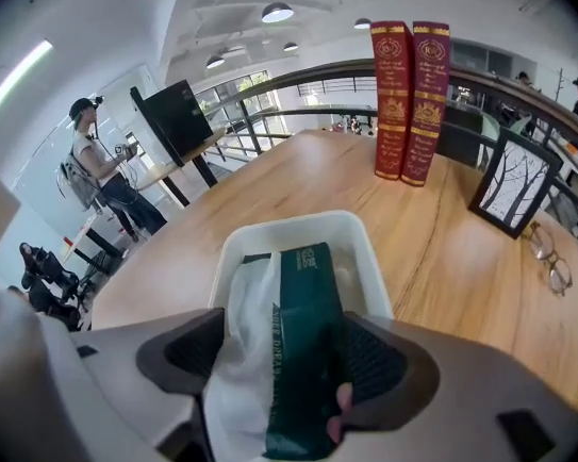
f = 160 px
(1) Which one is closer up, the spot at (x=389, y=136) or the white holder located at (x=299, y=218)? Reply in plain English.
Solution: That would be the white holder located at (x=299, y=218).
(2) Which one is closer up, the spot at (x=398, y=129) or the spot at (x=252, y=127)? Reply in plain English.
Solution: That would be the spot at (x=398, y=129).
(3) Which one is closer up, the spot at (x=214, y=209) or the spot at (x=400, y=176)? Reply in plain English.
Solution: That would be the spot at (x=400, y=176).
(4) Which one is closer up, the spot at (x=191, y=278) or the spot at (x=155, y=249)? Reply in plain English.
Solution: That would be the spot at (x=191, y=278).
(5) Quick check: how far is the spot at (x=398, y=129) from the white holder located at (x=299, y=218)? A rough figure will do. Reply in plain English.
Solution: Best guess: 24 centimeters.
